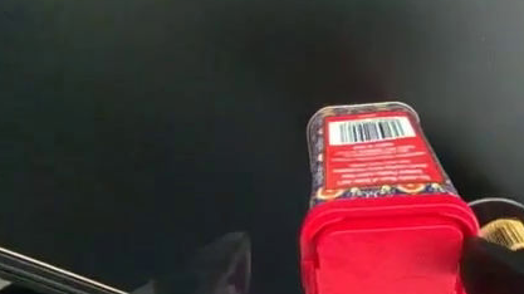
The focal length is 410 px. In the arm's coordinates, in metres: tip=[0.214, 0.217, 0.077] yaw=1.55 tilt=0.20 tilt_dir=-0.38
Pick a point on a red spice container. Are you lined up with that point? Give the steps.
Red spice container: at (387, 250)
Going straight down, the gripper lands at: (361, 250)
Gap right in the image ≈ 0.007 m
Gap up in the image ≈ 0.005 m
Image right, in the arm's axes = (cos(yaw), sin(yaw)) = (cos(1.55), sin(1.55)) = (0.021, 1.000)
Image up, in the arm's axes = (-sin(yaw), cos(yaw)) = (-1.000, 0.021)
Move = gap right × image right + gap up × image up = 0.007 × (0.021, 1.000) + 0.005 × (-1.000, 0.021) = (-0.005, 0.007) m
Goal = tip + move = (0.214, 0.217) + (-0.005, 0.007) = (0.209, 0.224) m
Distance to move = √((-0.005)² + 0.007²) = 0.009 m
Lined up (within 0.02 m)? 0.009 < 0.02, so yes
